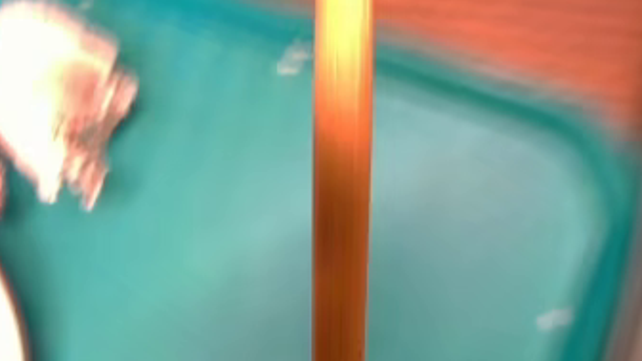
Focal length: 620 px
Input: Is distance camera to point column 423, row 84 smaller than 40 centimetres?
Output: yes
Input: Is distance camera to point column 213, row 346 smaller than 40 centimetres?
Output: yes
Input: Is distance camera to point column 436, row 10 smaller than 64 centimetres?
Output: yes
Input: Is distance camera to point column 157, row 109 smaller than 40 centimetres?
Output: yes
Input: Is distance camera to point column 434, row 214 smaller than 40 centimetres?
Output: yes
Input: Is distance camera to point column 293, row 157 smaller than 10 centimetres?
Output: no
